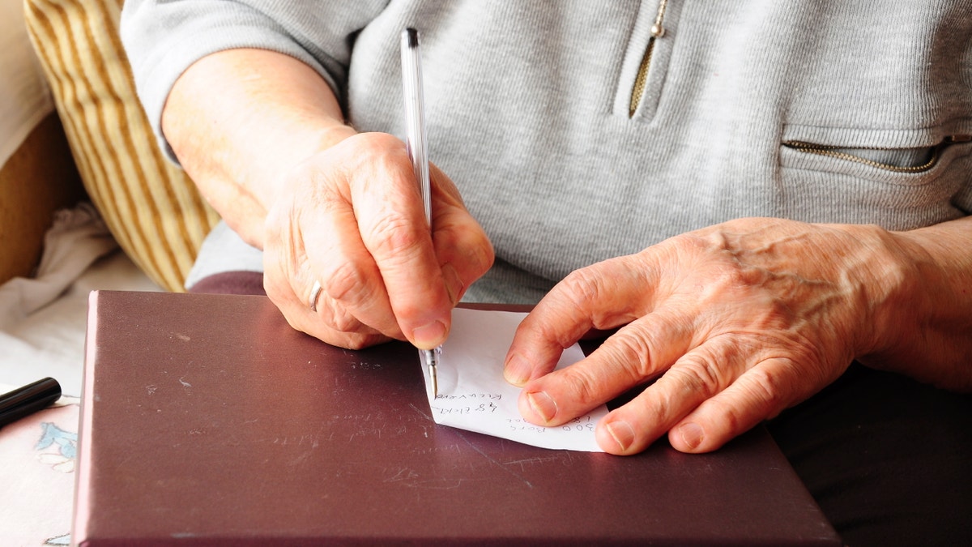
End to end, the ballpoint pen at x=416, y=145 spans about 0.141 m.
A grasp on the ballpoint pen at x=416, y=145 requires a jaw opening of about 0.007 m.
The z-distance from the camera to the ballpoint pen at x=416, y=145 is 0.459 m.
